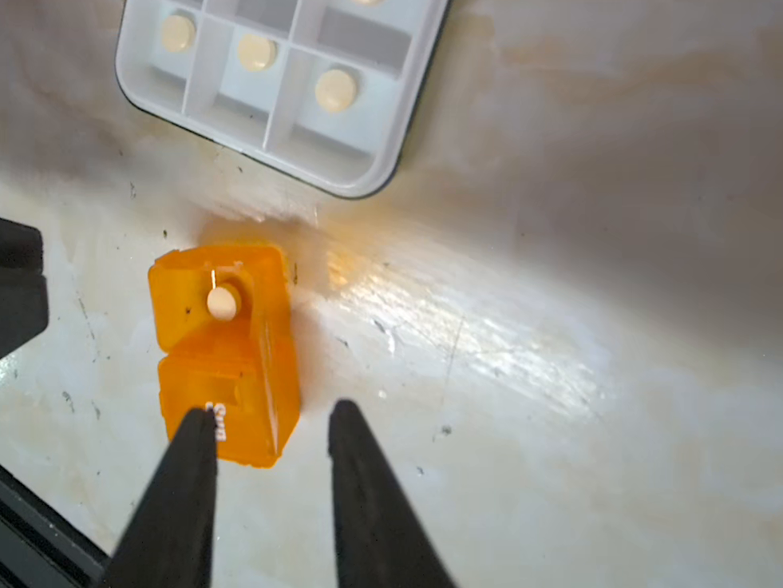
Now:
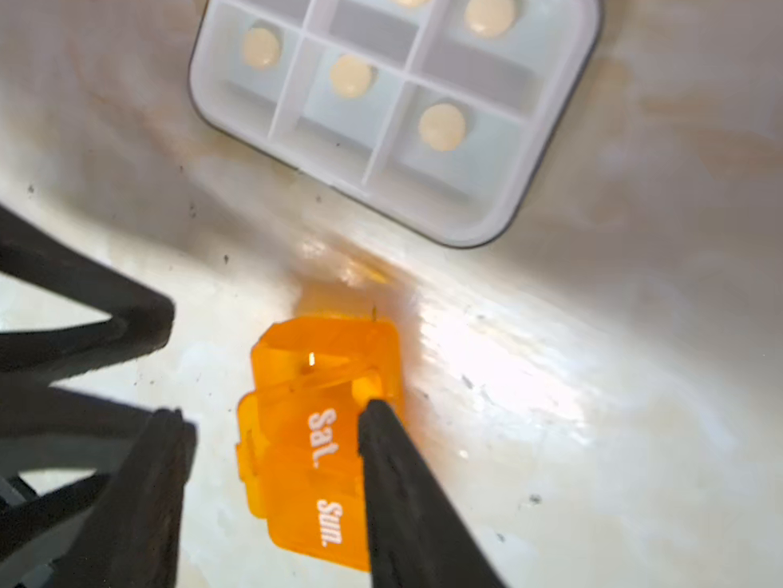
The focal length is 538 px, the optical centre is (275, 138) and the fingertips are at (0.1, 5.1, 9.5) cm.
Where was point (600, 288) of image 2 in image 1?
[483, 227]
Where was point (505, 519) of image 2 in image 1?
[421, 452]
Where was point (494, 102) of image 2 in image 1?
[376, 64]
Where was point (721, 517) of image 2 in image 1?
[604, 428]
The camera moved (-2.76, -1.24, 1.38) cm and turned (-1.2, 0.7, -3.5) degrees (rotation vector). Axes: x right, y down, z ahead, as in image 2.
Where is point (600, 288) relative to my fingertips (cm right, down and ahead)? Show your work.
Same point in image 1: (483, 227)
Lens distortion: small
Without the rotation = (483, 227) rotated by (1.2, -0.7, 3.5) degrees = (469, 227)
Shift in x = 469 - 600 = -131 px
Pixels from centre = 469 - 275 = 194 px
Depth = (focal length * move right - pixels from centre * move ahead) / shift = (538 * (-2.76) - 194 * 1.38) / (-131) = (-1484.88 - 267.72) / (-131) = -1752.6 / (-131) = 13.4 cm
Right of the camera ~ 8.1 cm
Down from the camera ~ 3.5 cm
From the fingertips = (right, down, depth) - fingertips = (8.1, 3.5, 13.4) - (0.1, 5.1, 9.5) = (8.0, -1.6, 3.9) cm
Between the fingers? no
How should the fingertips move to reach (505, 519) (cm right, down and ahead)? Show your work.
Same point in image 1: (421, 452)
Lens distortion: small
Without the rotation = (421, 452) rotated by (1.2, -0.7, 3.5) degrees = (393, 444)
Shift in x = 393 - 505 = -112 px
Pixels from centre = 393 - 275 = 118 px
Depth = (focal length * move right - pixels from centre * move ahead) / shift = (538 * (-2.76) - 118 * 1.38) / (-112) = (-1484.88 - 162.84) / (-112) = -1647.72 / (-112) = 14.7 cm
Right of the camera ~ 6.3 cm
Down from the camera ~ 9.8 cm
From the fingertips = (right, down, depth) - fingertips = (6.3, 9.8, 14.7) - (0.1, 5.1, 9.5) = (6.2, 4.7, 5.2) cm
Between the fingers? no
